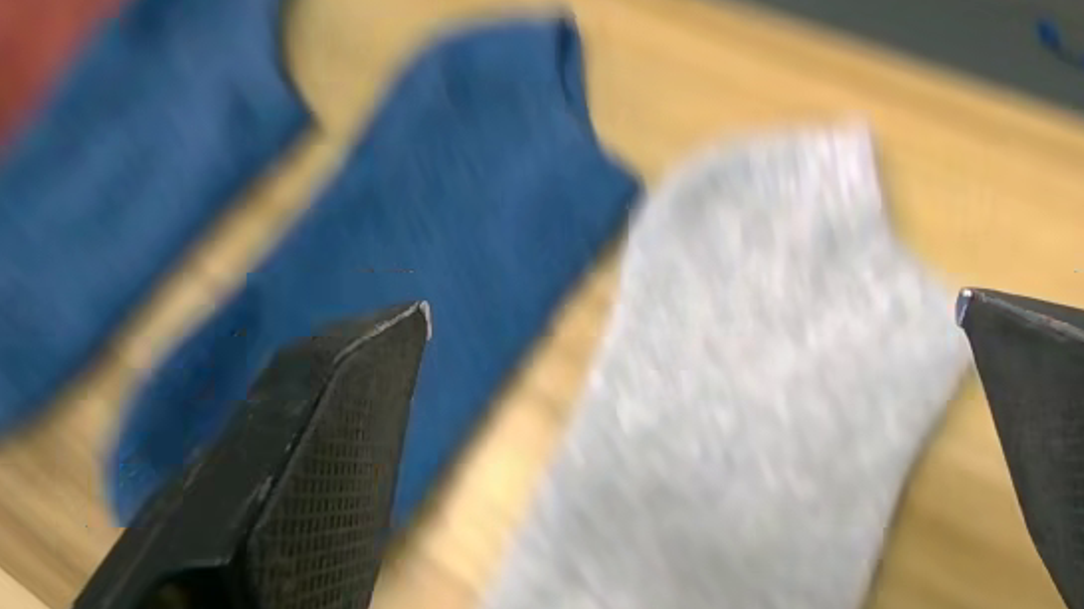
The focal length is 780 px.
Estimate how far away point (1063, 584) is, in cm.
8.2
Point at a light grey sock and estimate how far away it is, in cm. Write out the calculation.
Location: (780, 365)
Endpoints: (587, 394), (891, 513)
Apparent span = √((891 - 587)² + (513 - 394)²) = 326 px
Real span ≈ 8.0 cm
Distance from the camera = focal length · real span / apparent span = 780 · 8.0 / 326 = 19.1 cm
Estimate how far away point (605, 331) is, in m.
0.211
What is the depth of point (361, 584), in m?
0.078
